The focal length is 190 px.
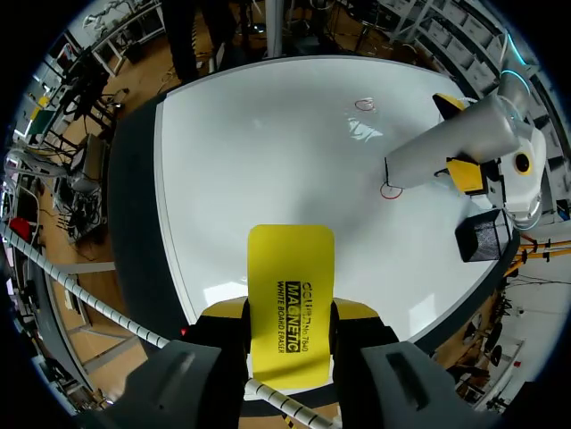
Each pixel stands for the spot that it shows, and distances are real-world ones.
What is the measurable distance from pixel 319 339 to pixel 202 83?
0.415 meters

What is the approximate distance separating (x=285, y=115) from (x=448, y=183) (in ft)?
1.069

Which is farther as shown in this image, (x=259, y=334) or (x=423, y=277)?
(x=423, y=277)

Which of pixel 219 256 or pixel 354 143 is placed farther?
pixel 354 143

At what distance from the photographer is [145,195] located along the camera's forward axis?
23.5 cm

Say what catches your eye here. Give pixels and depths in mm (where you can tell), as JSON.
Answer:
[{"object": "probe", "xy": [451, 144]}, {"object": "small red ring", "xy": [390, 189]}, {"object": "yellow eraser", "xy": [290, 308], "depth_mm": 88}]

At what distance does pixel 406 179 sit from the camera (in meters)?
0.209

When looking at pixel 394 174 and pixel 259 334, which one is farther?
pixel 394 174

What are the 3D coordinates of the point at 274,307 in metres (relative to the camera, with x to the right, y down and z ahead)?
(-0.008, 0.045, 0.088)

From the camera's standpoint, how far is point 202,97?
0.848ft

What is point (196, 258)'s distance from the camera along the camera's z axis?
0.747 feet

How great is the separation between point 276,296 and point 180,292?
0.208 metres

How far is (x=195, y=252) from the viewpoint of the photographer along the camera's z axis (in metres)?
0.228

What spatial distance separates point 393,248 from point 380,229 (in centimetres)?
3.7

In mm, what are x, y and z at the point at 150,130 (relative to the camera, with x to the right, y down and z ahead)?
(-260, -164, 249)

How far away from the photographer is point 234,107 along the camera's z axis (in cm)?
25.7

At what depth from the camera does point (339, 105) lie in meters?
0.267

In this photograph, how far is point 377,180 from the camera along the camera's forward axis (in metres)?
0.254
